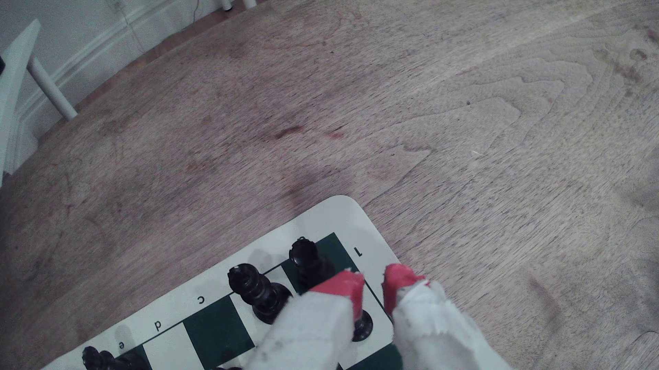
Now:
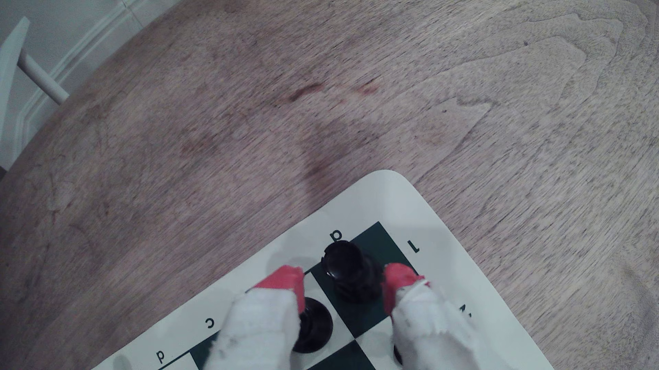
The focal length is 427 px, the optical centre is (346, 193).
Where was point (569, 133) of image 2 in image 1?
[492, 175]
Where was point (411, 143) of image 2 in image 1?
[364, 177]
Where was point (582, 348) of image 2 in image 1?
[489, 339]
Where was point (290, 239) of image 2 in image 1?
[268, 241]
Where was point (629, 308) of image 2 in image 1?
[534, 313]
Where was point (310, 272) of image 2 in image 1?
[280, 266]
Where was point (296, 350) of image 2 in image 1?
[262, 320]
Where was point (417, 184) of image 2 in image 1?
[365, 207]
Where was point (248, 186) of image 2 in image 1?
[239, 200]
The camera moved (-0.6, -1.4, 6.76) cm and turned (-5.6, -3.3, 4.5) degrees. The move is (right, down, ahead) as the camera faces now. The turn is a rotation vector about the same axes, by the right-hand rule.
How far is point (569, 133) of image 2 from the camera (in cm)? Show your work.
Same point in image 1: (492, 175)
Lens distortion: too large to triangulate
Estimated depth ≈ 18.5 cm
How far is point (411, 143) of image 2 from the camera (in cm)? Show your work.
Same point in image 1: (364, 177)
Lens distortion: small
With the camera's turn undone = (364, 177) rotated by (5.6, 3.3, -4.5) degrees = (386, 132)
Shift in x = 386 - 411 = -25 px
Pixels from centre = 386 - 346 = 40 px
Depth = (focal length × move right - pixels from centre × move ahead) / shift = (427 × (-0.6) - 40 × 6.76) / (-25) = (-256.2 - 270.4) / (-25) = -526.6 / (-25) = 21.1 cm
